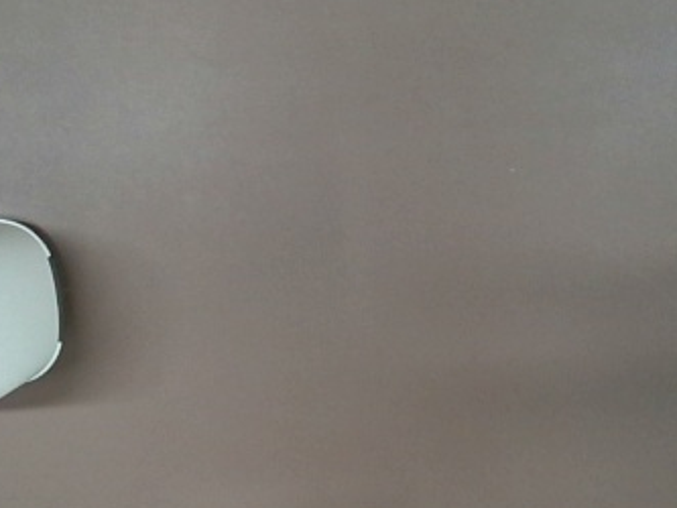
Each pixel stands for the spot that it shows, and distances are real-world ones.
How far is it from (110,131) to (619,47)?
402mm

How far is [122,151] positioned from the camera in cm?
63.2

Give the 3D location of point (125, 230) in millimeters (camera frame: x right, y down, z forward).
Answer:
(-174, -19, 637)

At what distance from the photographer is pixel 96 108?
0.629 meters

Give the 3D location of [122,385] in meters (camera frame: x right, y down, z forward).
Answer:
(-0.181, 0.110, 0.648)

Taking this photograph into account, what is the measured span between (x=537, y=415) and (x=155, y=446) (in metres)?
0.322

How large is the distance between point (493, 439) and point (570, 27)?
1.094 feet

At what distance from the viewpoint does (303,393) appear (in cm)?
65.0

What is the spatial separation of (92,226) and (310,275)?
0.596 feet

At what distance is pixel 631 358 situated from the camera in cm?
65.0

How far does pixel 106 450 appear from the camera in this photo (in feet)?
2.141

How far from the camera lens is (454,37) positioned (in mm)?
627

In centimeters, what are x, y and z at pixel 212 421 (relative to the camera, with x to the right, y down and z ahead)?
(-10.6, 14.1, 65.1)

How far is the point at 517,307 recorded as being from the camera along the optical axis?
2.118 ft

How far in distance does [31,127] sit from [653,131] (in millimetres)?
492

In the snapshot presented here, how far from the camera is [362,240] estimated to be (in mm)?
640

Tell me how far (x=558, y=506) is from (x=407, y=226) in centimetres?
27.0

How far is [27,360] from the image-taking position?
1.856 ft
